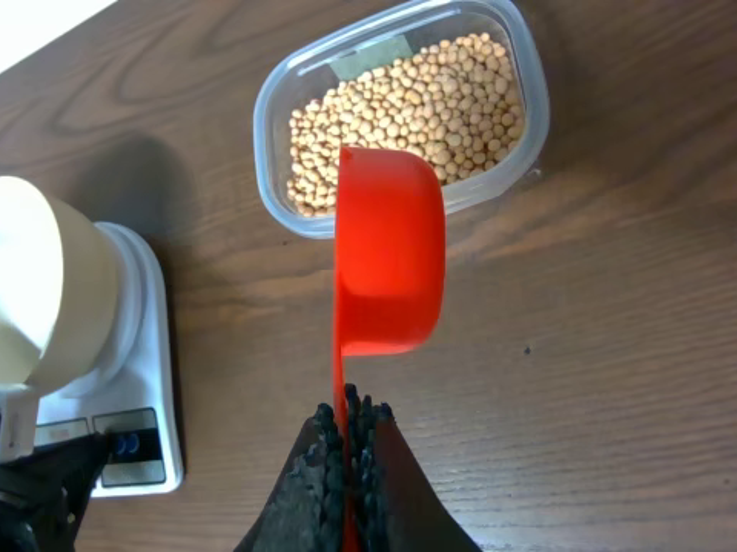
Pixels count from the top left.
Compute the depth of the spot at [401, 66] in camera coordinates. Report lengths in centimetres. Approximately 29.2 cm.
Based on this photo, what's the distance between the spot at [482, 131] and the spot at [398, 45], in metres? roughly 0.077 m
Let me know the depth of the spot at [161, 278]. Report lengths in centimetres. It's 38.5 cm away.
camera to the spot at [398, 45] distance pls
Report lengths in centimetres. Depth: 28.8 cm.
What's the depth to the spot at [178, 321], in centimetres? 38.5 cm, roughly.
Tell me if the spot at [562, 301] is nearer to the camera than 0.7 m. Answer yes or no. Yes
